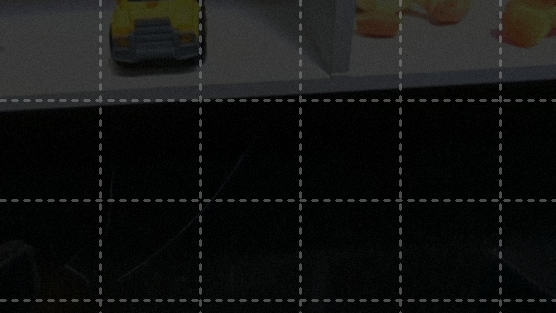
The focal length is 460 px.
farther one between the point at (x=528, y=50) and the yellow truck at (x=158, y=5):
point at (x=528, y=50)
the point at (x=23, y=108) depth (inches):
11.2
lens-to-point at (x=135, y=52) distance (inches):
11.0
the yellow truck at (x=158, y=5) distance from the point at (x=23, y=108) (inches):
4.4
